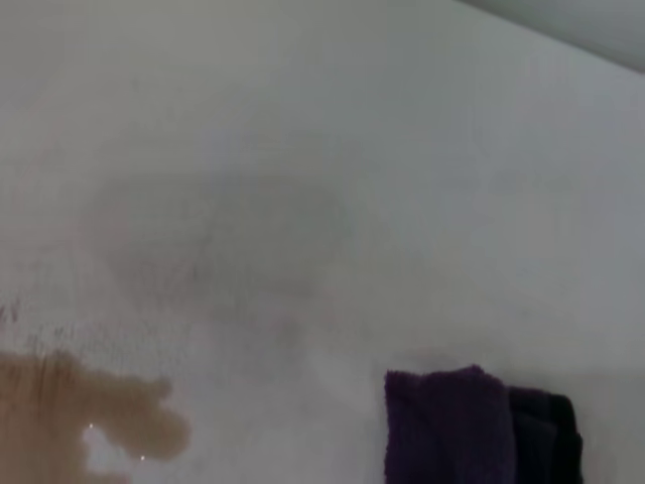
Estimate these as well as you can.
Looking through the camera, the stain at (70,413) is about 23 cm away.
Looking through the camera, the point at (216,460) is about 23 cm away.
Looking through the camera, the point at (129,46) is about 29 cm away.
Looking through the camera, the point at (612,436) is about 25 cm away.
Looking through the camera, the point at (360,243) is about 26 cm away.
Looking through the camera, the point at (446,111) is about 30 cm away.
